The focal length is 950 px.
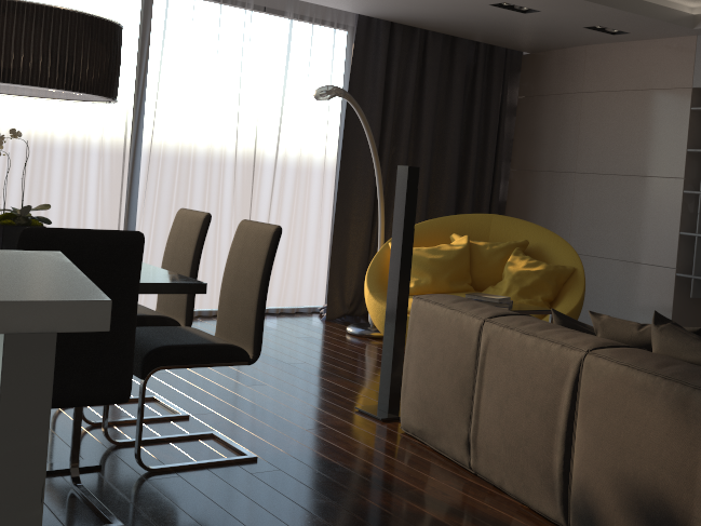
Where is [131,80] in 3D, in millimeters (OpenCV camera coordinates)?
(-1584, -1329, 6990)

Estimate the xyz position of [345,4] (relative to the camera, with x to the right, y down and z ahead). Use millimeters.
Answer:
(-41, -1974, 7191)

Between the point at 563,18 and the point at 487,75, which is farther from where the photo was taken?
the point at 487,75

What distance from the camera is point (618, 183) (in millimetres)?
7642

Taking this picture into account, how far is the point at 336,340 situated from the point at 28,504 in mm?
5726

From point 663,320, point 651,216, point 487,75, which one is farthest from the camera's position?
point 487,75

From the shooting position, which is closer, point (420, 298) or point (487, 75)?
point (420, 298)

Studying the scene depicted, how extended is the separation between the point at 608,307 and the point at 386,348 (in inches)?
136

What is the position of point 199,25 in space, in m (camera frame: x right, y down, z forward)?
(-1.14, -1.81, 7.25)

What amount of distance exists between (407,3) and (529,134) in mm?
2335

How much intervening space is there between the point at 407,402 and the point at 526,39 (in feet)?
14.9

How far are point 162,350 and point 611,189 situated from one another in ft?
16.4

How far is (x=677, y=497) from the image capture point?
2.77 meters

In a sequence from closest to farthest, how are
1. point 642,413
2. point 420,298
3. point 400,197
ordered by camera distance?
point 642,413 < point 420,298 < point 400,197

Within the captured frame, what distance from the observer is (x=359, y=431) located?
14.9 feet

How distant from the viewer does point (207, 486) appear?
143 inches

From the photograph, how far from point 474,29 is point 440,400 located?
14.6 ft

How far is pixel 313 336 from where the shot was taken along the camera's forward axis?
23.2 feet

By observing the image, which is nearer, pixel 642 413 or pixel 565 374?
pixel 642 413

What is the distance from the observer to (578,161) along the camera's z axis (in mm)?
8029

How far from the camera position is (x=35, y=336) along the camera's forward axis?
123 cm

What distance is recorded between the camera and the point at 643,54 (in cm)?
743

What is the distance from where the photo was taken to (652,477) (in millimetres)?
2866
